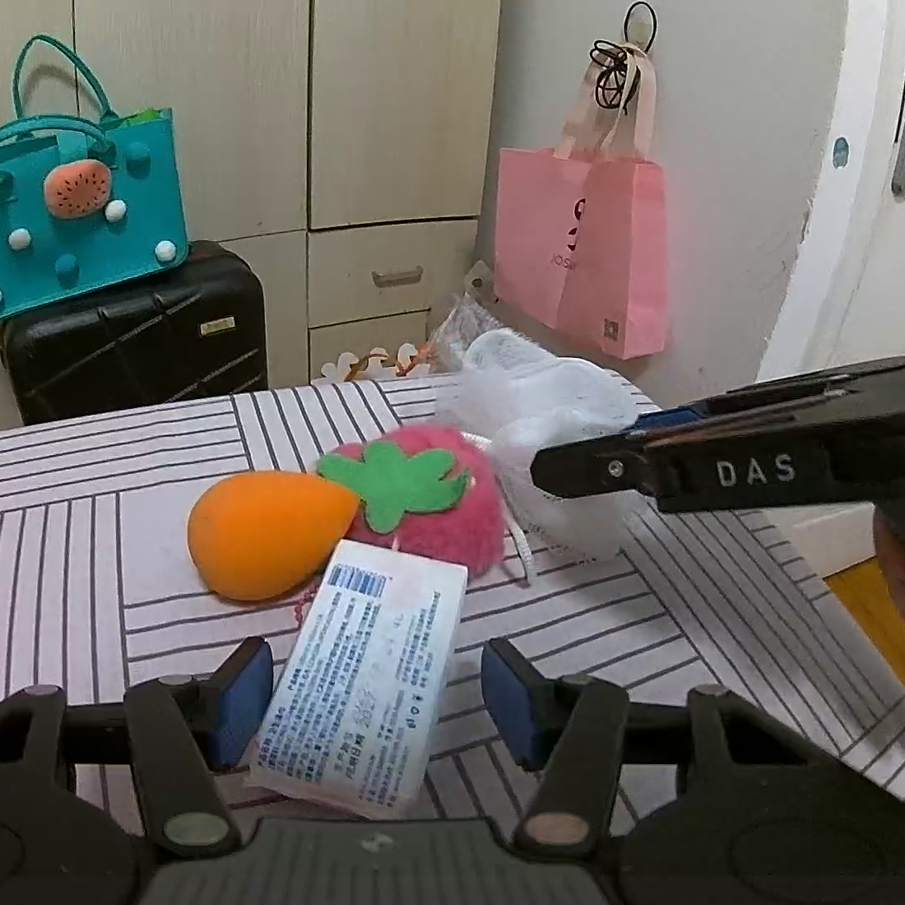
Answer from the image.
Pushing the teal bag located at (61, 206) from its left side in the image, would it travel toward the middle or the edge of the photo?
The middle.
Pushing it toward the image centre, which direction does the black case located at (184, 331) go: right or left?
Right.
